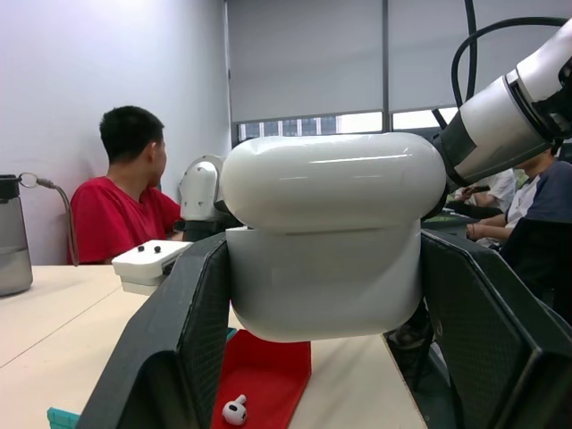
Of the case at (332,232) and the red shirt at (121,210), the more remote from the camera is the red shirt.
Out of the surface at (120,194) and the surface at (358,380), closest to the camera is the surface at (358,380).
The distance from the camera to the surface at (153,208) is 121.6cm.
The surface at (343,155) appears at a camera distance of 8.0cm.
Relative to the camera, the surface at (401,246) sits at a depth of 8.9cm.
The distance separating the surface at (373,332) and the surface at (153,208) is roughly 122.1cm.
The surface at (454,275) has a depth from the camera of 7.6cm.
